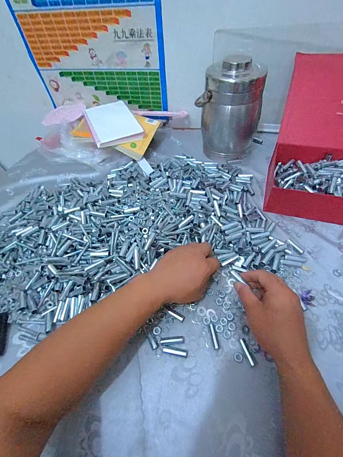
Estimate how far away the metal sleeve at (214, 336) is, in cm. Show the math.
Edges: (211, 322), (217, 350)
Actual span: about 4.6 cm
Span in the image = sqrt((217 - 211)^2 + (350 - 322)^2) = 29 px
Focal length: about 210 px
Depth = focal length * actual span / span in the image = 210 * 4.6 / 29 = 33.3 cm
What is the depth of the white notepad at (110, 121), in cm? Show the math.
Edges: (89, 130), (136, 118)
Actual span: about 15.6 cm
Span in the image = sqrt((136 - 89)^2 + (130 - 118)^2) = 49 px
Depth = focal length * actual span / span in the image = 210 * 15.6 / 49 = 66.9 cm
